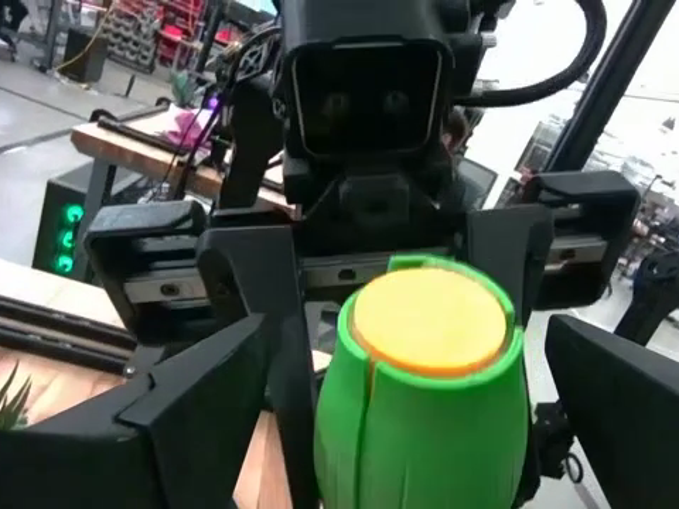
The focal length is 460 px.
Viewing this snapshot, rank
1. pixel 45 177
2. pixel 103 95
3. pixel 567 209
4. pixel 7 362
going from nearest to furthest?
1. pixel 567 209
2. pixel 7 362
3. pixel 45 177
4. pixel 103 95

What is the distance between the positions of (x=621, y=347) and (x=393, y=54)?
9.6cm

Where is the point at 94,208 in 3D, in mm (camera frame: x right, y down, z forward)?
(-860, -162, 1685)

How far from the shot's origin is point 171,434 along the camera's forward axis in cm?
6.5

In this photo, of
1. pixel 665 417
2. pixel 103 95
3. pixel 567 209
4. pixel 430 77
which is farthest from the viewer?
pixel 103 95

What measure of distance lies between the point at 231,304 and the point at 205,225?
2.9 cm

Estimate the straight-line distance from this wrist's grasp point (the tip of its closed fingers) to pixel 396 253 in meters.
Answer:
0.06

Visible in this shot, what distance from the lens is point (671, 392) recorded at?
0.07 metres

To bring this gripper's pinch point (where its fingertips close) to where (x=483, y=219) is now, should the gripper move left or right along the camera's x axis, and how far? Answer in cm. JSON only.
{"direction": "right", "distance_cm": 2.6}

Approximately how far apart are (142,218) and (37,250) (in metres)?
2.22

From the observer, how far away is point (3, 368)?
57.1 centimetres

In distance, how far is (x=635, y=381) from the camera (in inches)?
2.86

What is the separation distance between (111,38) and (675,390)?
21.238ft

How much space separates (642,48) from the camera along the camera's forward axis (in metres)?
0.45

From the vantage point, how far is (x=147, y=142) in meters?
1.73

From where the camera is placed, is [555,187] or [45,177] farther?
[45,177]

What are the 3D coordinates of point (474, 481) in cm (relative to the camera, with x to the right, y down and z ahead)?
(2.4, 4.0, 7.8)

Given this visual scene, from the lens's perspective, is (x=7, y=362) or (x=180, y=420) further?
(x=7, y=362)

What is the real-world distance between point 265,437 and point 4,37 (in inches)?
255.32

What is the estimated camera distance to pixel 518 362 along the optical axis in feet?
0.25

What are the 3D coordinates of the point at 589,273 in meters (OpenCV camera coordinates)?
(0.098, 0.008, 0.172)

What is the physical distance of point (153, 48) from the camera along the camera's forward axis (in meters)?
5.36

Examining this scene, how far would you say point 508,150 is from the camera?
3373mm

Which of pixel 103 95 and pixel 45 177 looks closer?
pixel 45 177

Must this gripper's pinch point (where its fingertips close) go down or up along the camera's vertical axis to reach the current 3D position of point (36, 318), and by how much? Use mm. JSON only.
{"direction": "down", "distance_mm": 67}

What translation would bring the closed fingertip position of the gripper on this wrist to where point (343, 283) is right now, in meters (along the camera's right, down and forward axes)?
(-0.018, -0.010, 0.058)
